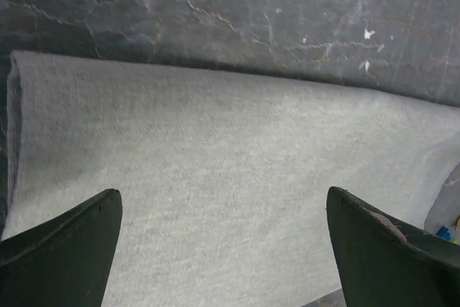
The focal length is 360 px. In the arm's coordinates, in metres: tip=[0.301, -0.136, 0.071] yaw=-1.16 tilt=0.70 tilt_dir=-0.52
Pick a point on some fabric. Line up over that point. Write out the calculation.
Fabric: pixel (222, 148)
Where the gripper would land: (160, 141)
Gap right in the picture ≈ 0.040 m
Gap up in the picture ≈ -0.016 m
Picture right, in the arm's axes = (cos(yaw), sin(yaw)) = (cos(-1.16), sin(-1.16)) = (0.399, -0.917)
Picture up, in the arm's axes = (-sin(yaw), cos(yaw)) = (0.917, 0.399)
Move = gap right × picture right + gap up × picture up = 0.040 × (0.399, -0.917) + (-0.016) × (0.917, 0.399) = (0.001, -0.043) m
New position = tip + move = (0.301, -0.136) + (0.001, -0.043) = (0.302, -0.179) m
Length of the move = √(0.001² + (-0.043)²) = 0.043 m
Already lined up (within 0.02 m)? 0.043 ≥ 0.02, so no
